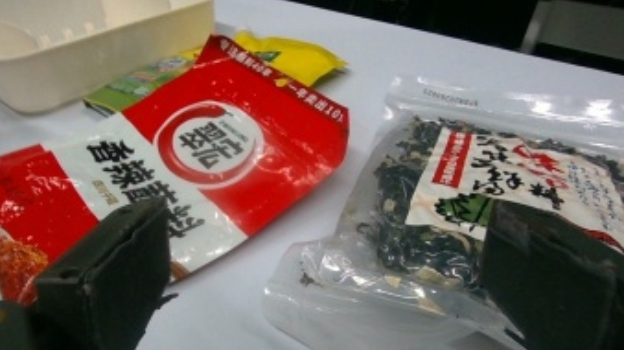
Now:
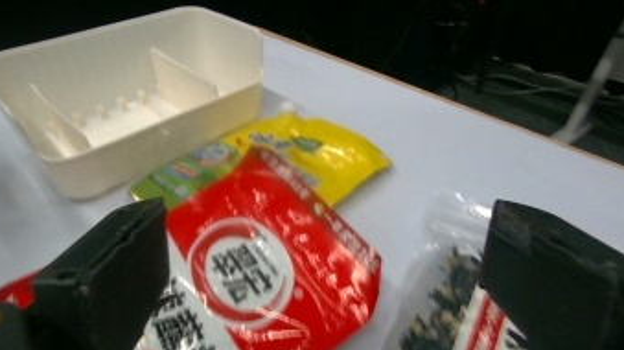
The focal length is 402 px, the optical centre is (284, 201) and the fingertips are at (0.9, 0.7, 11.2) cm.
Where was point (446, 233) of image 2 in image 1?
[407, 108]
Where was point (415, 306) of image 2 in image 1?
[384, 151]
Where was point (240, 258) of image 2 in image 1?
[208, 134]
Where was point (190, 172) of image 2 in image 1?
[149, 77]
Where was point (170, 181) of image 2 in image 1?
[128, 85]
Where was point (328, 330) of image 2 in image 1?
[302, 177]
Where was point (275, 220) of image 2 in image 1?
[240, 98]
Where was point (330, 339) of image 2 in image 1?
[304, 185]
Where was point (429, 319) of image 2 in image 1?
[399, 158]
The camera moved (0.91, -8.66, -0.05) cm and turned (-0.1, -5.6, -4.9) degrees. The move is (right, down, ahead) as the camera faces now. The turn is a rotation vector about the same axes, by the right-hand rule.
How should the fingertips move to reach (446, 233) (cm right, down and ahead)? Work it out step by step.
Match in image 1: (407, 108)
Lens distortion: small
Corrected for the turn = (407, 108) rotated by (0.1, 5.6, 4.9) degrees = (459, 117)
Shift in y = 117 - 233 = -116 px
Pixels from centre = 117 - 201 = -84 px
Depth = (focal length · move down - pixels from centre · move ahead) / shift = (402 · (-8.66) - (-84) · (-0.05)) / (-116) = (-3481.32 - 4.2) / (-116) = -3485.52 / (-116) = 30.0 cm
Right of the camera = (x - centre x) · depth / focal length = (446 - 284) · 30.0 / 402 = 12.1 cm
Down from the camera = (y - centre y) · depth / focal length = (233 - 201) · 30.0 / 402 = 2.4 cm
Offset = (right, down, depth) - fingertips = (12.1, 2.4, 30.0) - (0.9, 0.7, 11.2) = (11.2, 1.7, 18.8) cm
Between the fingers? no
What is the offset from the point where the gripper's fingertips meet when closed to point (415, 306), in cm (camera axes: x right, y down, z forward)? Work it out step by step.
Match in image 1: (384, 151)
Lens distortion: small
Corrected for the turn = (384, 151) rotated by (0.1, 5.6, 4.9) degrees = (431, 159)
Shift in y = 159 - 306 = -147 px
Pixels from centre = 159 - 201 = -42 px
Depth = (focal length · move down - pixels from centre · move ahead) / shift = (402 · (-8.66) - (-42) · (-0.05)) / (-147) = (-3481.32 - 2.1) / (-147) = -3483.42 / (-147) = 23.7 cm
Right of the camera = (x - centre x) · depth / focal length = (415 - 284) · 23.7 / 402 = 7.7 cm
Down from the camera = (y - centre y) · depth / focal length = (306 - 201) · 23.7 / 402 = 6.2 cm
Offset = (right, down, depth) - fingertips = (7.7, 6.2, 23.7) - (0.9, 0.7, 11.2) = (6.8, 5.5, 12.5) cm
Between the fingers? no
